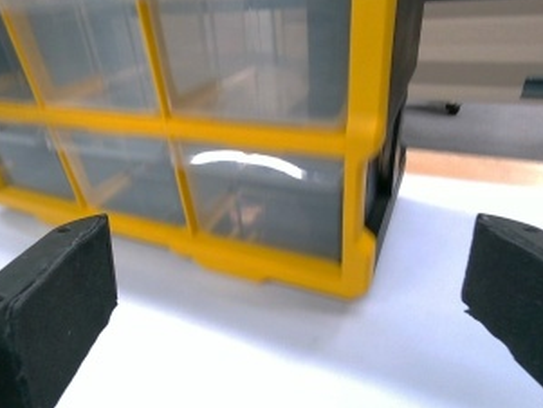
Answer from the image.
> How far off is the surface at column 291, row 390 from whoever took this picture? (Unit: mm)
The depth is 217 millimetres.
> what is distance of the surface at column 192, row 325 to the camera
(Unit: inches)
Around 10.2 inches.
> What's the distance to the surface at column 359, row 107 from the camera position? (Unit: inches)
7.5 inches, roughly.
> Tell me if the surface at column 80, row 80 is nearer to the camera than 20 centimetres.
no
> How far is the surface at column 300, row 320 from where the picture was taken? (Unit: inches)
Estimated at 10.1 inches.
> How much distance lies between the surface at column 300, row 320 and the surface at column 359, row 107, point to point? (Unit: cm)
Roughly 14.2 centimetres in a straight line.
